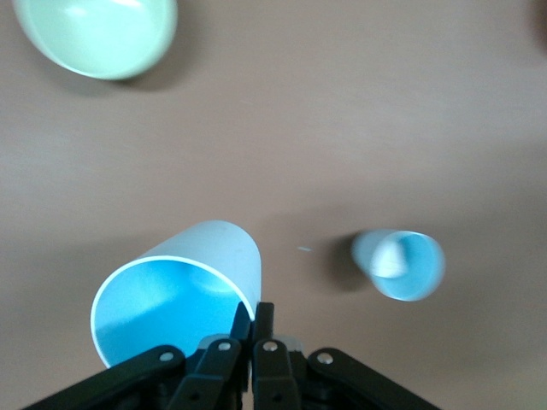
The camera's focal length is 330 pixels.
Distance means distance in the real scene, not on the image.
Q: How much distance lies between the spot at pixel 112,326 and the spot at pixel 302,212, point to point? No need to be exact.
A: 289 millimetres
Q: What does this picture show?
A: A black gripper is over a plain greyish-brown surface with a large blue cup, a smaller blue cup and a pale green bowl-like item on it.
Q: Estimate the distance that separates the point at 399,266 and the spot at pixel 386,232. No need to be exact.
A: 52 millimetres
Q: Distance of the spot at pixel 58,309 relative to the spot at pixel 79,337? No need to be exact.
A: 42 millimetres
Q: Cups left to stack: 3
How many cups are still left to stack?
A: There are 3 cups left to stack.
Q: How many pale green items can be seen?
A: There is one pale green item.
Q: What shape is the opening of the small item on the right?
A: Round
